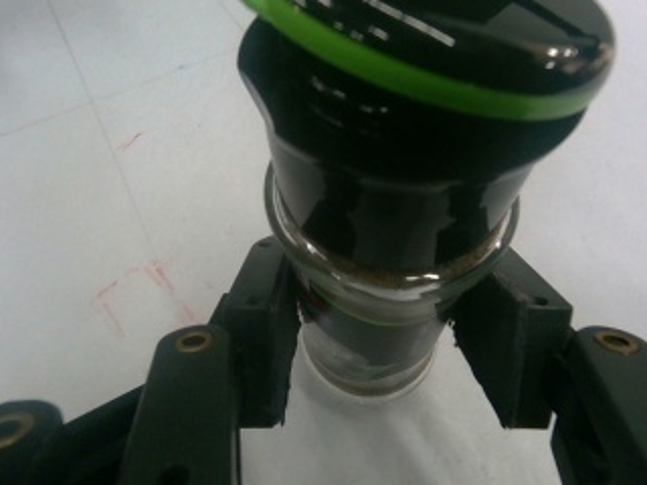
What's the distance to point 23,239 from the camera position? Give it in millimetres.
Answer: 184
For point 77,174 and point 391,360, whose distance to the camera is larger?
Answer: point 77,174
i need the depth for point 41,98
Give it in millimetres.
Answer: 233
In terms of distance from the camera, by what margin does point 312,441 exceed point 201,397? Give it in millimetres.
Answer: 77
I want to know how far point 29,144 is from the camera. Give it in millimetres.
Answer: 214
